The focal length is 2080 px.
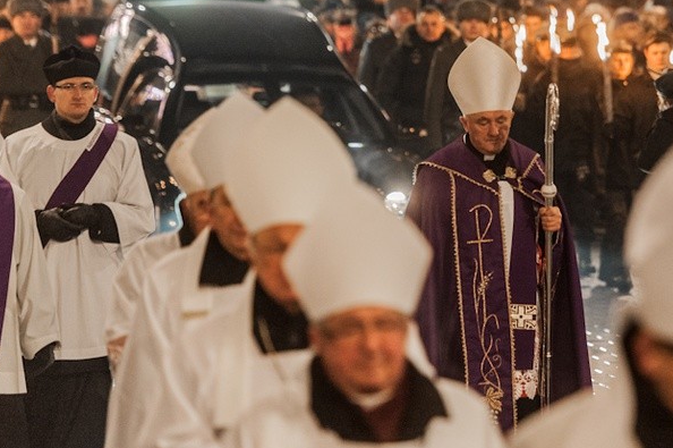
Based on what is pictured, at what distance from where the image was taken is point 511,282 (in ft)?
29.6

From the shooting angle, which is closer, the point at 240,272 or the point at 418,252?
the point at 418,252

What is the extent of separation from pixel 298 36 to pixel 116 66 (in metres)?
1.47

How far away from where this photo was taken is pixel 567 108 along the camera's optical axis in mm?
15904

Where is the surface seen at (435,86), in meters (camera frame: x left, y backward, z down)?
(-0.77, -16.22, -1.07)

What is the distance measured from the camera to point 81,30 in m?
21.6

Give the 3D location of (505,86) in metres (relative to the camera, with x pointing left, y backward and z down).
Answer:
(-0.71, -8.73, -0.58)

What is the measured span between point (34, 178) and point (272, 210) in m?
4.91

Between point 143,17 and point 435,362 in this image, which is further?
point 143,17

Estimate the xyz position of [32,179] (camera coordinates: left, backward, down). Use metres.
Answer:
(1.42, -9.70, -0.21)

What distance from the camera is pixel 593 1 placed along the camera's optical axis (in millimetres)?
29810

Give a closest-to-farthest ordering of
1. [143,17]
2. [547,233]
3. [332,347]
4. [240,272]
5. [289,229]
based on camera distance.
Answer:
[332,347]
[289,229]
[240,272]
[547,233]
[143,17]

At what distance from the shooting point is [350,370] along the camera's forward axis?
4.04 meters

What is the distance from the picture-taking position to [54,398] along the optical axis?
960cm

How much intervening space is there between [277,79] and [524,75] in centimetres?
293

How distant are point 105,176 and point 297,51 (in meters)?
5.03

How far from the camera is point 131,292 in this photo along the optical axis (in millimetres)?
7324

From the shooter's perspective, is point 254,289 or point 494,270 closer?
point 254,289

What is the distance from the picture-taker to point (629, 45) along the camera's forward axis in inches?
643

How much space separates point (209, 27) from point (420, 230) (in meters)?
6.20

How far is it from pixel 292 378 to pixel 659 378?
98 centimetres

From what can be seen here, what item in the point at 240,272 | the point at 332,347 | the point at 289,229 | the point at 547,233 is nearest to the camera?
the point at 332,347

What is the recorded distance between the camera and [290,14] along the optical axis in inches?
602
